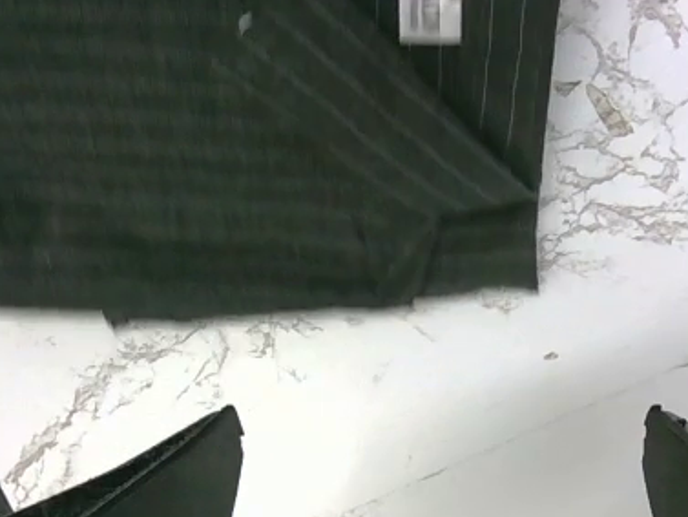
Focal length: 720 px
Measured from the fingertips, the shirt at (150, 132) is 17.2 cm away.
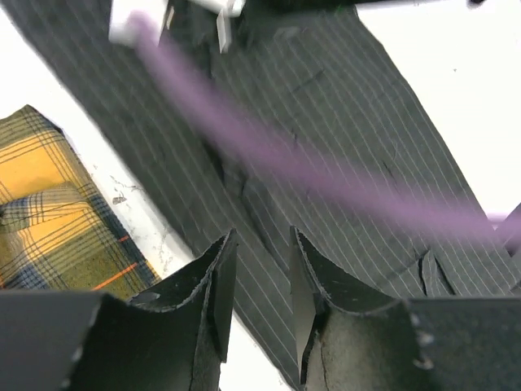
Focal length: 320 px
Measured from the fingertips, the dark cloth at (321, 81) is 22.1 cm away.
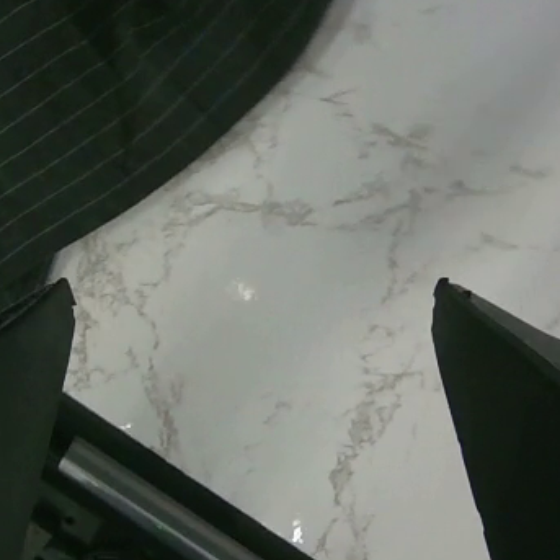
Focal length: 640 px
Measured from the fingertips, the dark cloth at (5, 23) is 17.1 cm away.
